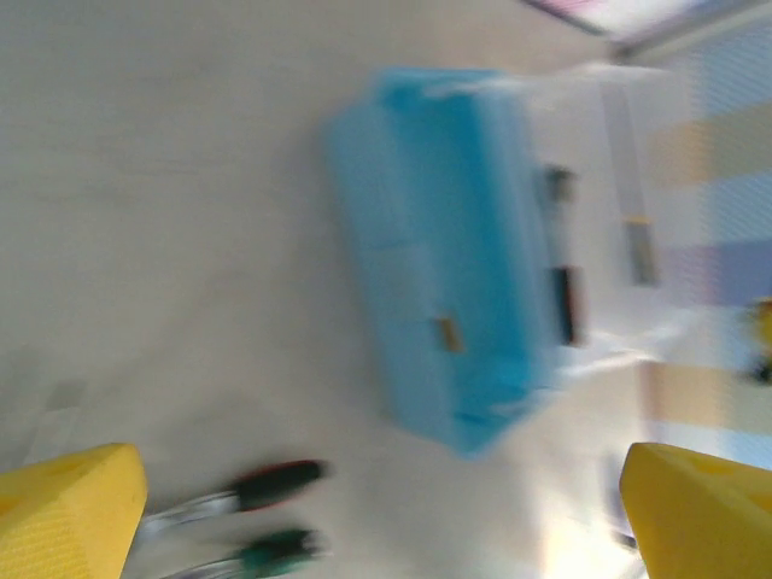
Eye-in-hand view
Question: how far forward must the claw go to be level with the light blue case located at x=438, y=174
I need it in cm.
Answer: 34.7

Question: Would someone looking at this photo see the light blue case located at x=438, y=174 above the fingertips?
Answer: yes

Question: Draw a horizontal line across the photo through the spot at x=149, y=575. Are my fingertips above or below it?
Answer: above

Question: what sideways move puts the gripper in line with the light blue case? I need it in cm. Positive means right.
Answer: 5.2

